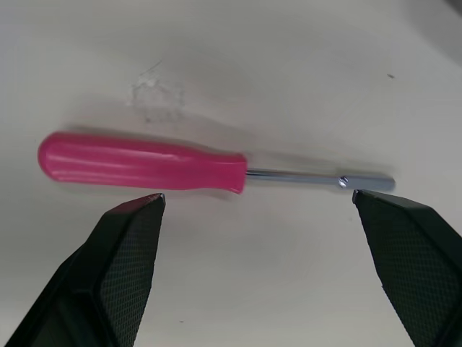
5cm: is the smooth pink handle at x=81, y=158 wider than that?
nope
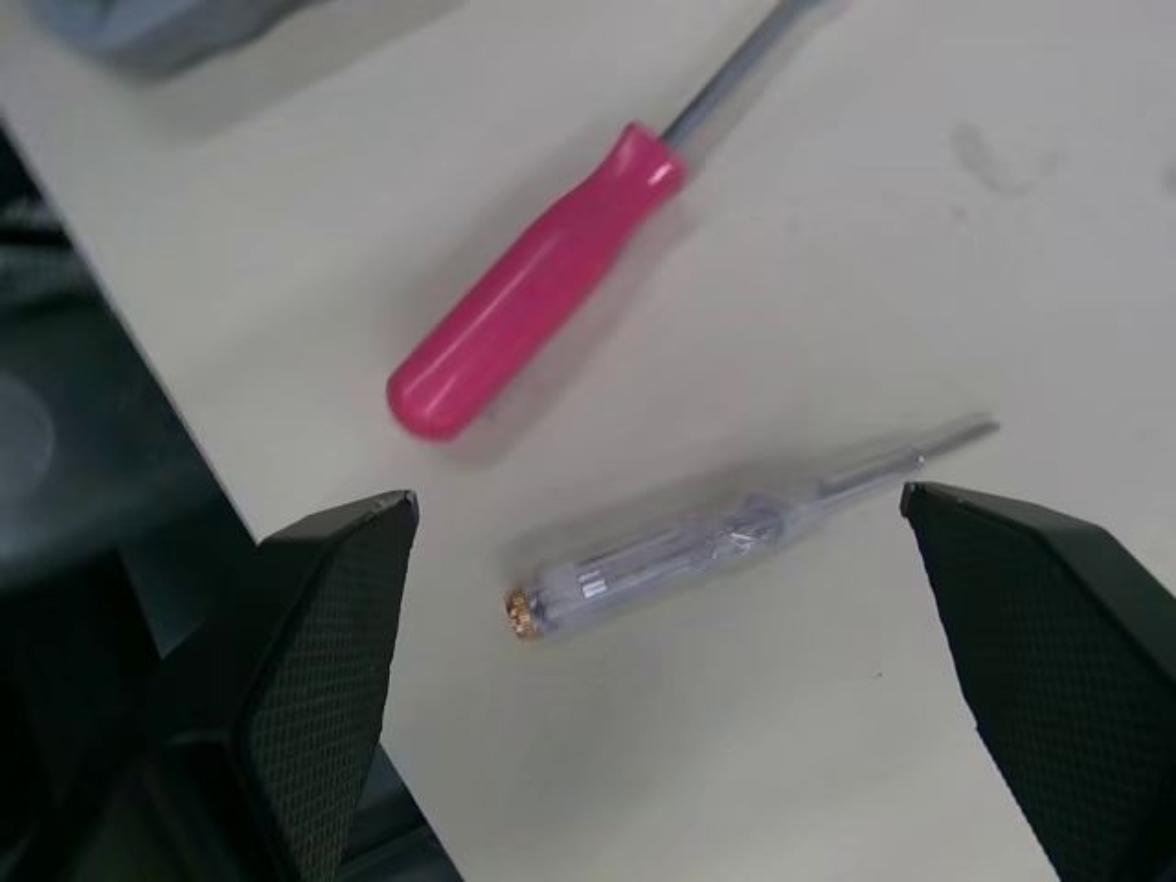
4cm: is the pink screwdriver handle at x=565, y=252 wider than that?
nope
